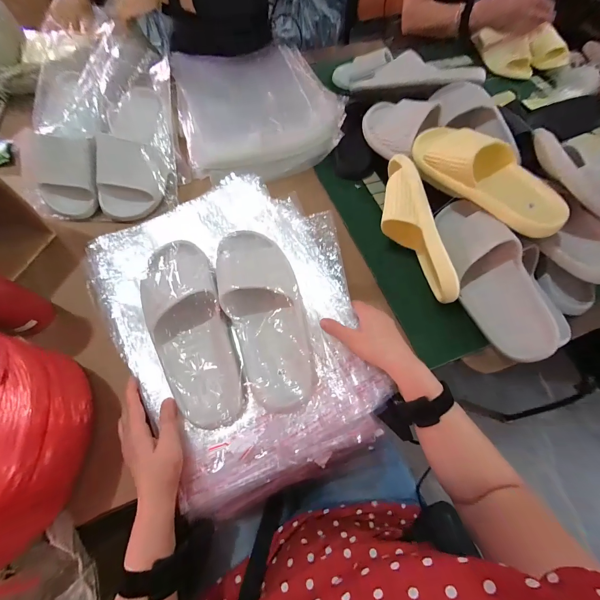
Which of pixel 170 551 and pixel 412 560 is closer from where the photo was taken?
pixel 412 560

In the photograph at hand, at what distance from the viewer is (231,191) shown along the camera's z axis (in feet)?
1.706

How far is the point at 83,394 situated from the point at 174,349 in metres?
0.162

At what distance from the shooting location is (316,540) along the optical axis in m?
0.389

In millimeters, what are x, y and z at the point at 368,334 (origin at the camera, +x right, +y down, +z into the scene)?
(97, 49, 402)

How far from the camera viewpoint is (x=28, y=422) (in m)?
0.308

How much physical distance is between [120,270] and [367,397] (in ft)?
1.437

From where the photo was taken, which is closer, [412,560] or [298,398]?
[412,560]

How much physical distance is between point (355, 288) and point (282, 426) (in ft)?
0.933

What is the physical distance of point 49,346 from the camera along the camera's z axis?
0.456 meters

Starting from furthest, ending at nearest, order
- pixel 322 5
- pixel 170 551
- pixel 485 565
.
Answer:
pixel 322 5, pixel 170 551, pixel 485 565

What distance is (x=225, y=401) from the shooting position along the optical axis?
378 mm

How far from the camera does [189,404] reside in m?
0.367

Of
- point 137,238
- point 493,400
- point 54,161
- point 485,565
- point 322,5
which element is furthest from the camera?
point 322,5

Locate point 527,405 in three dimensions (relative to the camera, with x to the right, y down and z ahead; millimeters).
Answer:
(1035, 481, 1288)

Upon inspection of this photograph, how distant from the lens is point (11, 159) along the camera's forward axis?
61.8 centimetres

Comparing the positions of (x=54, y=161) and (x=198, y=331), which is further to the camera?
(x=54, y=161)

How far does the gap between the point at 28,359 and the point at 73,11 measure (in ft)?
3.486

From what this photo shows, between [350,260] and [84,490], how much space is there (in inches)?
21.60

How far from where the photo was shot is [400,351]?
1.281 feet

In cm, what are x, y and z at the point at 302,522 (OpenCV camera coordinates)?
(0.3, 34.0, 43.4)

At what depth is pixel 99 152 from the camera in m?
0.533

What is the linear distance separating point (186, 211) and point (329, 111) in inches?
15.93
